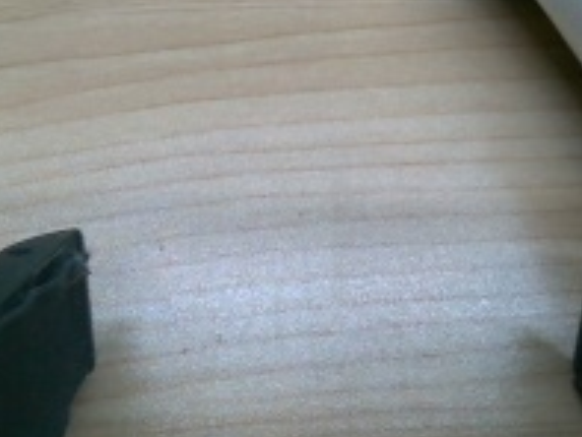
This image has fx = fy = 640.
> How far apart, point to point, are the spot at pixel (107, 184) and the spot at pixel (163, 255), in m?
0.019 meters
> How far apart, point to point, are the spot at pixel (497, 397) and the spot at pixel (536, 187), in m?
0.041 meters
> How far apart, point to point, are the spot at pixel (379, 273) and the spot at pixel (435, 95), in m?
0.042 meters
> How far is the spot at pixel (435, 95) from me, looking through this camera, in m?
0.130 meters
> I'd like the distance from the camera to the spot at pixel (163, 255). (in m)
0.111 meters
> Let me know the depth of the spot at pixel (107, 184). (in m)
0.118 meters
